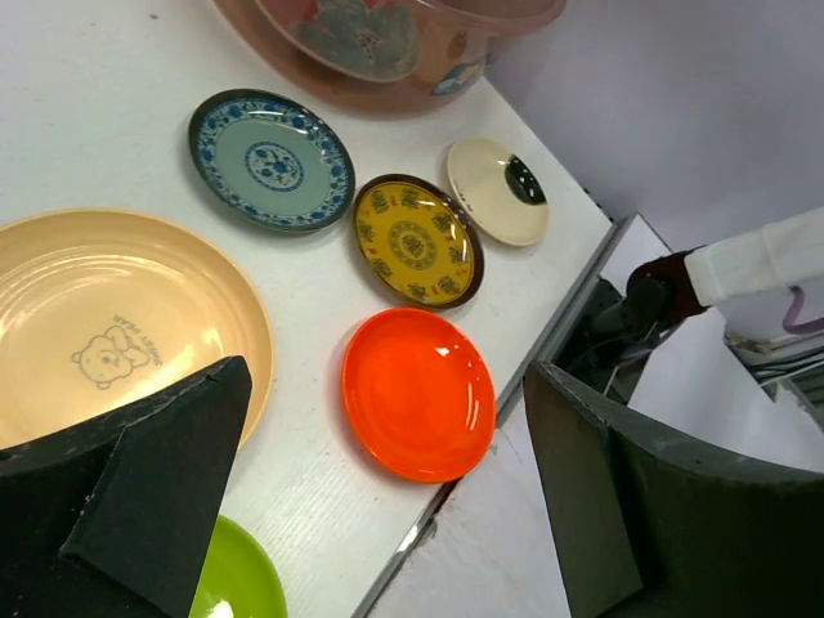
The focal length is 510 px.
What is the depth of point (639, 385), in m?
0.611
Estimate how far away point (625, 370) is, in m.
0.608
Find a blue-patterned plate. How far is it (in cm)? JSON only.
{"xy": [264, 153], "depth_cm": 45.6}
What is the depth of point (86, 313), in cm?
32.8
